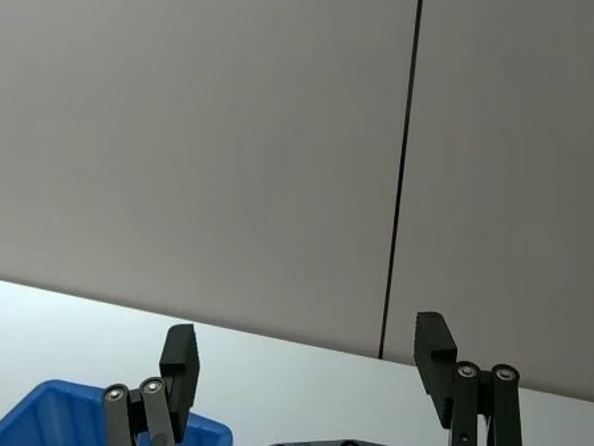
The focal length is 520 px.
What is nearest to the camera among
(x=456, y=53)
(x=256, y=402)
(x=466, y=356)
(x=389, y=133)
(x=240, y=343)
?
(x=456, y=53)

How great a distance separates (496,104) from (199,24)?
0.291 m

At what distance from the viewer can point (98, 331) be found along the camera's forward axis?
62.1 cm

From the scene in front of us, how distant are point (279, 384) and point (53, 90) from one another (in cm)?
41.1

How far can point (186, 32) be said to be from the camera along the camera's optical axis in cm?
51.1

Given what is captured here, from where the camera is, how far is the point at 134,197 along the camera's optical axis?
61.0 cm

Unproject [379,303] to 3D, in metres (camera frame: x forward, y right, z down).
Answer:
(0.580, 0.091, 0.088)

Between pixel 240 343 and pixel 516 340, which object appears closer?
pixel 516 340

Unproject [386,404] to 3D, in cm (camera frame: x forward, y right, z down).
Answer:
(53.8, 9.1, 18.4)

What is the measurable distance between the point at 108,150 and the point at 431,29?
0.374 metres

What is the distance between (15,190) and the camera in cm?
65.5

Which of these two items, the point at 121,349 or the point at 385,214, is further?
the point at 121,349

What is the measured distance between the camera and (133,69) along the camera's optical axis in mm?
543

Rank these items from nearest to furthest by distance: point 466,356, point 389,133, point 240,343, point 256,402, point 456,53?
point 456,53
point 389,133
point 256,402
point 466,356
point 240,343

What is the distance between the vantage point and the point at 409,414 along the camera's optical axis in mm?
526

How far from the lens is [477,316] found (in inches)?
21.75

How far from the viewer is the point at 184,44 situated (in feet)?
1.696

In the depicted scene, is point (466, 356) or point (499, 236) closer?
point (499, 236)

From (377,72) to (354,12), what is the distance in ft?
0.187

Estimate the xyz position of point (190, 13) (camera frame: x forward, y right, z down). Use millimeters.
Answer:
(503, -105, -205)

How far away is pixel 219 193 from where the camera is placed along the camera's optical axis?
578 millimetres

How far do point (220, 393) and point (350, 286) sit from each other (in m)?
0.178

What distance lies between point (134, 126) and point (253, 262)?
0.663 feet
